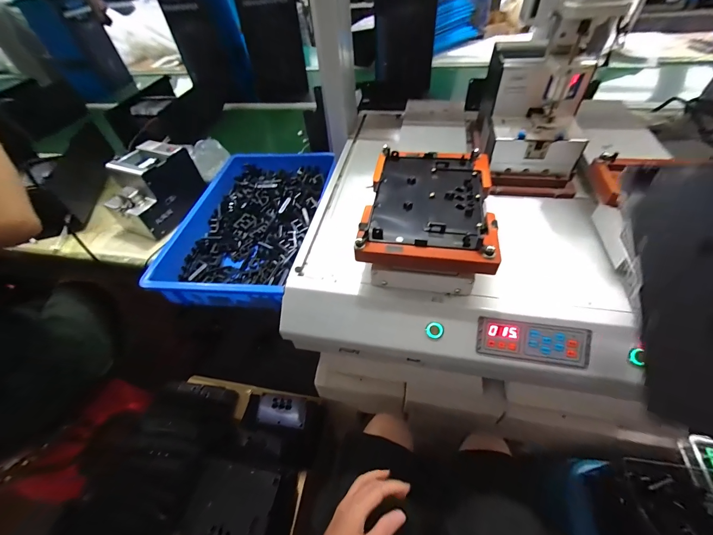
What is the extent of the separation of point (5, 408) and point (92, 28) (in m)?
1.49

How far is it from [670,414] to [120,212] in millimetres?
920

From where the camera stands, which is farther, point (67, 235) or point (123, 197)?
point (67, 235)

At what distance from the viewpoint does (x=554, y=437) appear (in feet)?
2.02

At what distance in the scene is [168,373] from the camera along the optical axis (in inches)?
54.67

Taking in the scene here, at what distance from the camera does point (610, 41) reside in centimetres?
101.8

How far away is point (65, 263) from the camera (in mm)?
785

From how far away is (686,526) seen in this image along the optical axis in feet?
1.51

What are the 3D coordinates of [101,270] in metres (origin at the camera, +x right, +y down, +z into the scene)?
(-0.727, 0.009, 0.865)

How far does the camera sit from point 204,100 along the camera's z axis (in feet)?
4.02

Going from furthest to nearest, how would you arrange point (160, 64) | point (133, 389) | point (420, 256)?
point (160, 64) → point (133, 389) → point (420, 256)

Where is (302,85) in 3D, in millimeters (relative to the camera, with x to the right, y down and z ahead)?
(-232, -789, 1315)

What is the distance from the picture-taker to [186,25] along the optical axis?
45.32 inches

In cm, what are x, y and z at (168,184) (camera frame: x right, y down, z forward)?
(-43.1, -19.1, 69.4)

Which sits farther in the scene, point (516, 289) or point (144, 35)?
point (144, 35)

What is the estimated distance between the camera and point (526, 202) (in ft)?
1.55

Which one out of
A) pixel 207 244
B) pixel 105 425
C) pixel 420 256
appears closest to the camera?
pixel 420 256

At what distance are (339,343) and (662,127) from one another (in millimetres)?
701

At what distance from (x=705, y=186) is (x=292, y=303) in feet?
1.29

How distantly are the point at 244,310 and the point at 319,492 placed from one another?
0.98m

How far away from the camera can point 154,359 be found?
4.402 feet

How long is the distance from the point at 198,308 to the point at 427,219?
4.252 ft

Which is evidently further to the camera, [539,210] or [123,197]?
[123,197]
